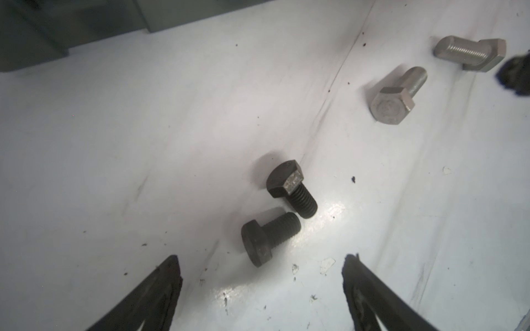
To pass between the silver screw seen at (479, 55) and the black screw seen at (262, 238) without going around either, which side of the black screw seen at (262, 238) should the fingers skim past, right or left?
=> right
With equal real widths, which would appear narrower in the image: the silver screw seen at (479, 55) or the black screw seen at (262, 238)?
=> the silver screw
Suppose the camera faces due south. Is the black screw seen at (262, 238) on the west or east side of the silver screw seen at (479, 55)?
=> east
